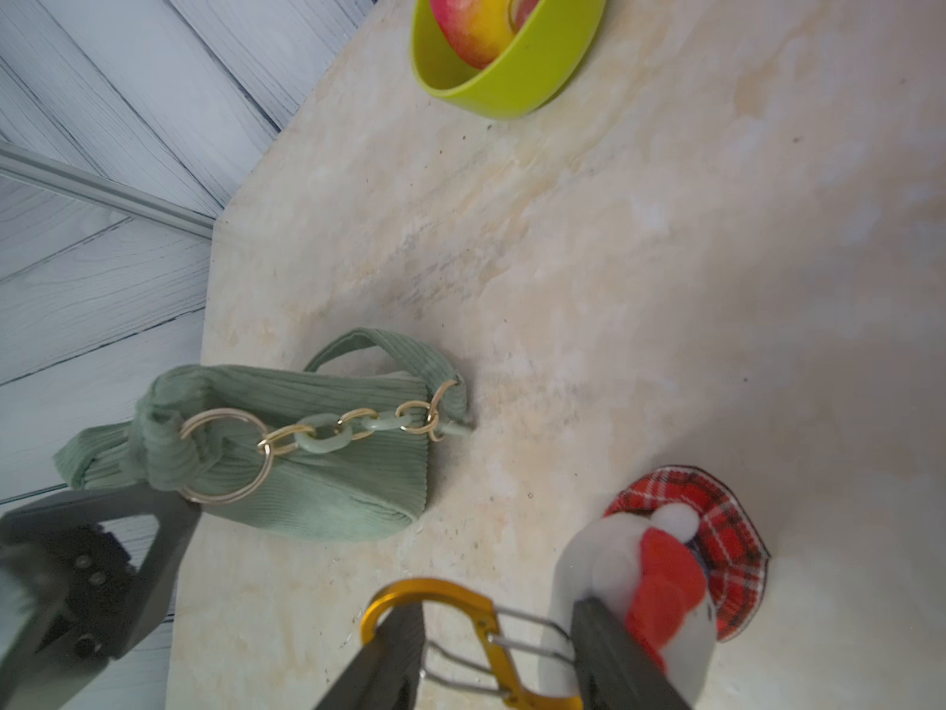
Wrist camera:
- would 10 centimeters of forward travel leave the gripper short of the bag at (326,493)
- No.
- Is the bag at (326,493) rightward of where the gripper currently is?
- No.
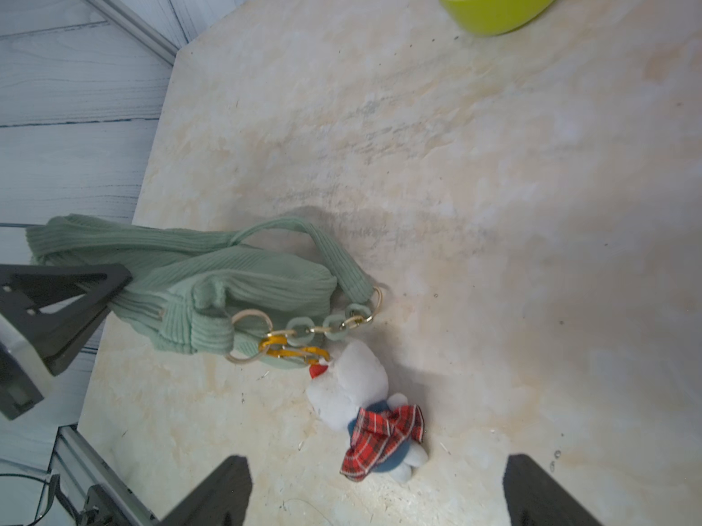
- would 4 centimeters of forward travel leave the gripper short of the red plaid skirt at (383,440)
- Yes.
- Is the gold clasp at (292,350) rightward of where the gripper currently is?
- No.
